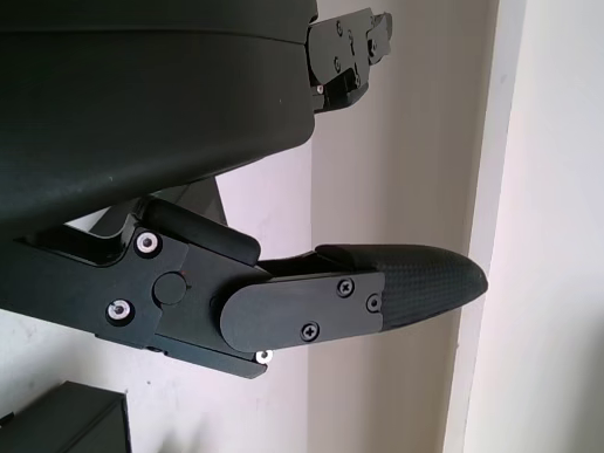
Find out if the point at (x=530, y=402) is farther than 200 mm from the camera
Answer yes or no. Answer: Yes
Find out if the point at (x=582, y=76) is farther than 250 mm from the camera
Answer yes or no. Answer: Yes
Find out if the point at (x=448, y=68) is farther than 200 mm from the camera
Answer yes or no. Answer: Yes
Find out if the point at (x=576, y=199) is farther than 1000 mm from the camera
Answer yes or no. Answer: No
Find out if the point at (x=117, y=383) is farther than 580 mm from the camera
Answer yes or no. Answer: No
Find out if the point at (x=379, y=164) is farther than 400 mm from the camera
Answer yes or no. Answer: Yes
